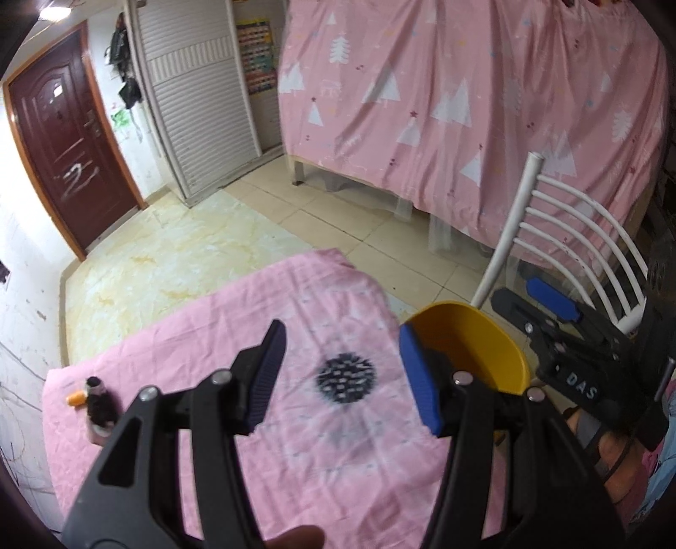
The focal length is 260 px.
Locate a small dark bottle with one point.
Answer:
[99, 408]

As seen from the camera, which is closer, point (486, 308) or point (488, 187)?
point (488, 187)

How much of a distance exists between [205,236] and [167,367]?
5.015 ft

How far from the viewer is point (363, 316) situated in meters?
0.26

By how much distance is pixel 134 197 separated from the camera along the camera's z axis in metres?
1.78

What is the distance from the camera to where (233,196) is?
1.82m

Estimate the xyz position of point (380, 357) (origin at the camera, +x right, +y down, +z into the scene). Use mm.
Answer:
(36, 84, 231)

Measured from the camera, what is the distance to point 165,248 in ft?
4.92

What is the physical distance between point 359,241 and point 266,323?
118.7 cm

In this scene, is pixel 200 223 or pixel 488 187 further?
pixel 200 223

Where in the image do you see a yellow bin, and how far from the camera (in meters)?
(473, 338), 0.406 meters

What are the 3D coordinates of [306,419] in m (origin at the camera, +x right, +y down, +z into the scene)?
(-0.031, 0.133, 0.197)

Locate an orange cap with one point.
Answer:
(75, 397)

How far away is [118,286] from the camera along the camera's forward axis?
130.0 cm

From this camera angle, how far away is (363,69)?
39.49 inches

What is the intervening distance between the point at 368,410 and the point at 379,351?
0.190 ft

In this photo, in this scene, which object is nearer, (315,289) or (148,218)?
(315,289)

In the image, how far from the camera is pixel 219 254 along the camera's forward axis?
142.1cm

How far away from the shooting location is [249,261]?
1.38m

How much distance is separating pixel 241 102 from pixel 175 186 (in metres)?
0.85
